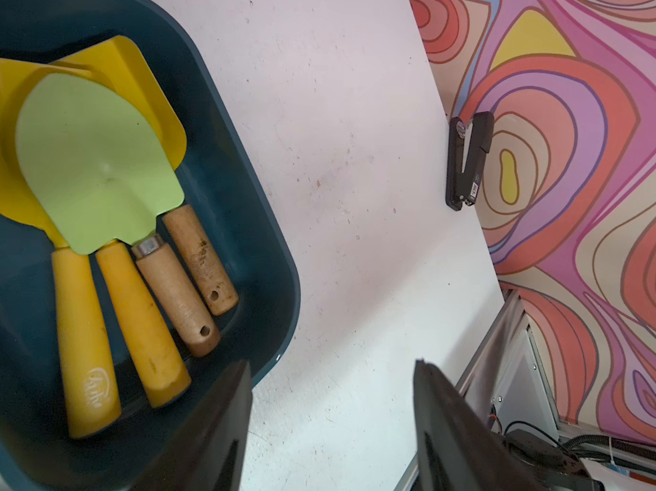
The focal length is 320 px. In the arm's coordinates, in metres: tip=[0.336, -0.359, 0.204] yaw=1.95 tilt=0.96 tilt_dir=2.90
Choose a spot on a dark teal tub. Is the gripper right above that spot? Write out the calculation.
Dark teal tub: at (217, 126)
Where the gripper would land: (173, 330)
Offset right in the picture: about 0.004 m
Offset up in the picture: about 0.128 m
Picture right, in the arm's axes = (cos(yaw), sin(yaw)) = (cos(1.95), sin(1.95)) = (-0.370, 0.929)
Picture up, in the arm's axes = (-sin(yaw), cos(yaw)) = (-0.929, -0.370)
Move = offset right * picture right + offset up * picture up = 0.004 * (-0.370, 0.929) + 0.128 * (-0.929, -0.370) = (-0.120, -0.044) m
Goal = tip + move = (0.336, -0.359) + (-0.120, -0.044) = (0.216, -0.403) m
Distance to move = sqrt((-0.120)^2 + (-0.044)^2) = 0.128 m
Lined up (within 0.02 m)? 0.128 >= 0.02, so no
